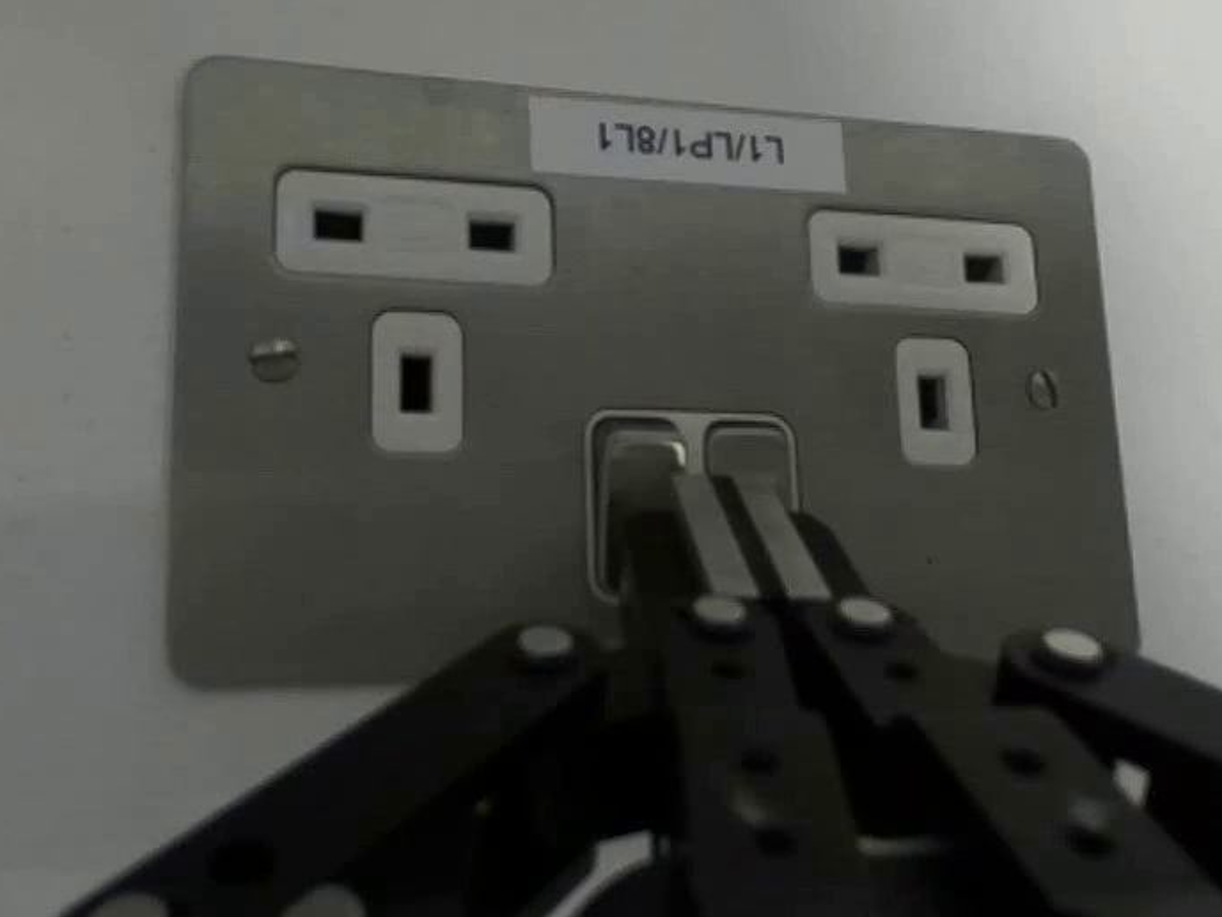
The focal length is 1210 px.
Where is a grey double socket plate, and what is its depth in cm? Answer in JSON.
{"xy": [359, 550], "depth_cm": 16.2}
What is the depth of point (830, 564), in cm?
14.3
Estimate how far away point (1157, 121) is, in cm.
20.7
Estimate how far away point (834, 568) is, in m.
0.142
